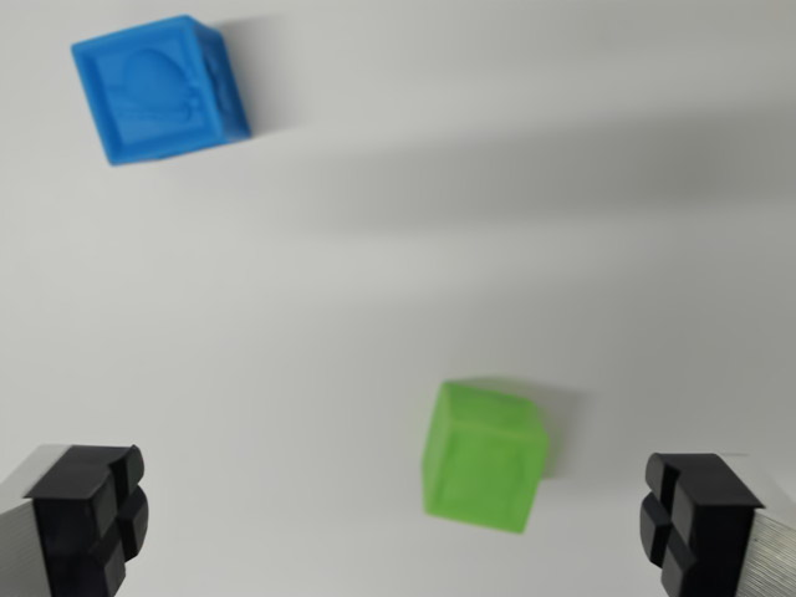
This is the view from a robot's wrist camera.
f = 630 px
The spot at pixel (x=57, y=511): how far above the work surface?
26.2 centimeters
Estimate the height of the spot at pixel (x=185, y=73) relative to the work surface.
4.9 centimeters
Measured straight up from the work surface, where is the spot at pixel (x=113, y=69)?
4.9 centimeters
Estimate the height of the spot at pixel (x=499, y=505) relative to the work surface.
5.2 centimeters
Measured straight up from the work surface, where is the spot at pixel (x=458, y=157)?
0.0 centimeters
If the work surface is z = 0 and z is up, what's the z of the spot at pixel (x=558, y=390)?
0.0 centimeters
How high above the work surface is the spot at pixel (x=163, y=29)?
5.0 centimeters
